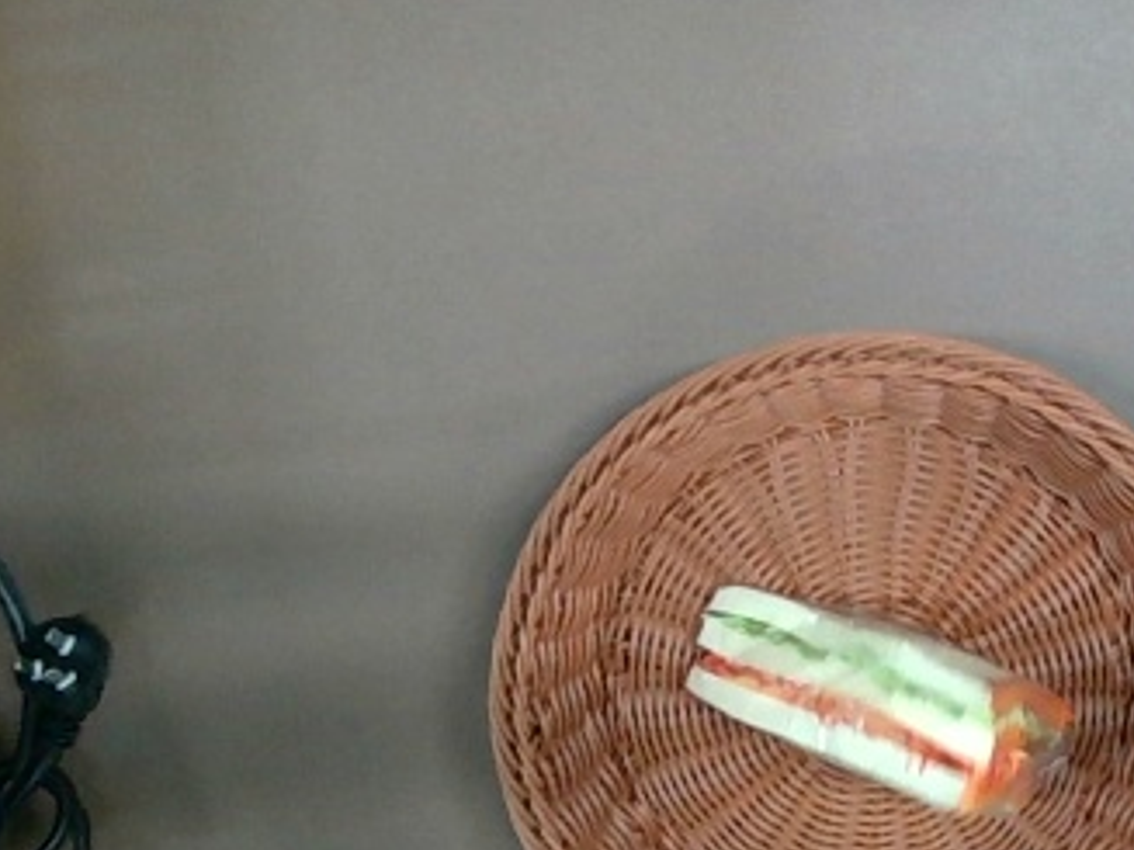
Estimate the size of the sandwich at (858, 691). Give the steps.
Actual span: about 14.5 cm
Edge pixels: (702, 624), (1049, 773)
Span in pixels = sqrt((1049 - 702)^2 + (773 - 624)^2) = 378 px
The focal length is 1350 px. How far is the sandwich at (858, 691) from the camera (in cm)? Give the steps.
Distance = focal length * actual span / span in pixels = 1350 * 14.5 / 378 = 51.8 cm
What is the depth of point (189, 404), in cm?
57.0
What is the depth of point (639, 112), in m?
0.544
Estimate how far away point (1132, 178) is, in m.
0.538
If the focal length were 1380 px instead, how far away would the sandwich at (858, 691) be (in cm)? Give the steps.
Distance = focal length * actual span / span in pixels = 1380 * 14.5 / 378 = 52.9 cm
